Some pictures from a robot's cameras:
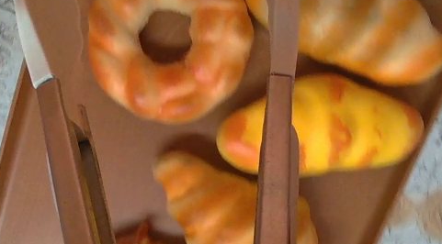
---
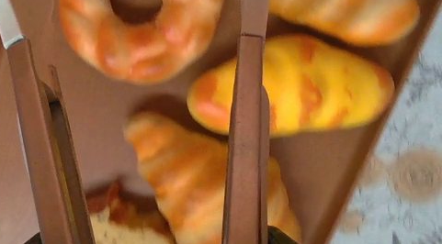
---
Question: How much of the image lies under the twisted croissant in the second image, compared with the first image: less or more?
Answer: more

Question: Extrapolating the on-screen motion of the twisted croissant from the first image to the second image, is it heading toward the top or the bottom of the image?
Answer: the top

